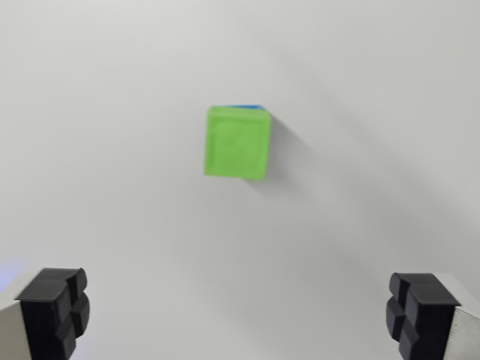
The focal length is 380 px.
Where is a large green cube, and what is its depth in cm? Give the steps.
Pixel: (237, 130)
Endpoints: (206, 140), (268, 143)
Apparent size = √((268 − 206)² + (143 − 140)²) = 62 px
Physical size ≈ 5.2 cm
Depth = focal length × physical size ÷ apparent size = 380 × 5.2 ÷ 62 = 31.9 cm
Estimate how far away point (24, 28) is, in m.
0.390
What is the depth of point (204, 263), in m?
0.464
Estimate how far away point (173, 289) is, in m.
0.473
